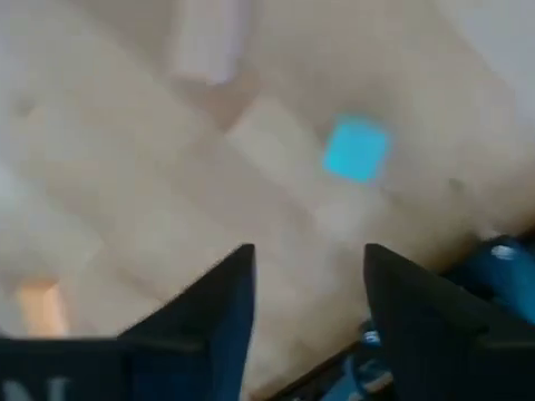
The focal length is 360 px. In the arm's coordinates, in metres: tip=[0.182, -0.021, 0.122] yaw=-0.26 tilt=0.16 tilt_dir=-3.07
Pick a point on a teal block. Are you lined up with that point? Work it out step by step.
Teal block: at (356, 149)
Spot straight below the gripper: (326, 142)
Offset right in the image ≈ 0.019 m
Offset up in the image ≈ -0.002 m
Image right, in the arm's axes = (cos(yaw), sin(yaw)) = (cos(-0.26), sin(-0.26)) = (0.966, -0.257)
Image up, in the arm's axes = (-sin(yaw), cos(yaw)) = (0.257, 0.966)
Move = offset right * image right + offset up * image up = 0.019 * (0.966, -0.257) + (-0.002) * (0.257, 0.966) = (0.018, -0.007) m
New position = tip + move = (0.182, -0.021) + (0.018, -0.007) = (0.200, -0.028) m
Length of the move = sqrt(0.018^2 + (-0.007)^2) = 0.019 m
Lined up (within 0.02 m)? 0.019 < 0.02, so yes
